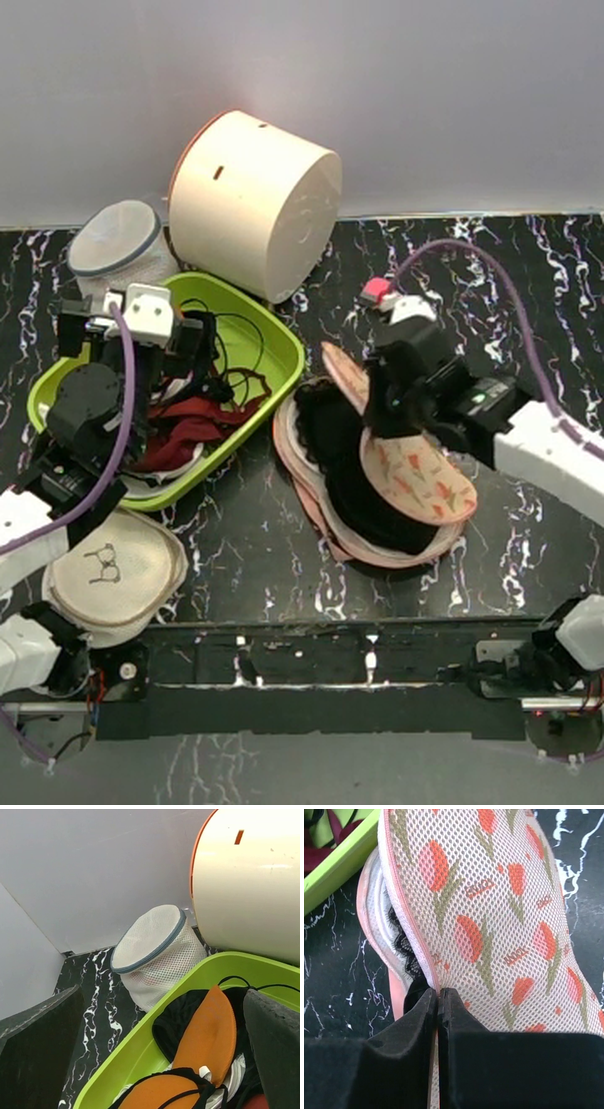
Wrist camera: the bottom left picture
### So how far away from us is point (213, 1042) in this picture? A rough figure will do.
roughly 34 cm

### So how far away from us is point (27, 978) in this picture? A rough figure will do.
roughly 62 cm

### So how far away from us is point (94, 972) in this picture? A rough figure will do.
roughly 63 cm

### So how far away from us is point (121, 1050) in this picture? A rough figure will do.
roughly 38 cm

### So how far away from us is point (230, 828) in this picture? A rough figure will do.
roughly 35 cm

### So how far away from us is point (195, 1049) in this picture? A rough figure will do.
roughly 35 cm

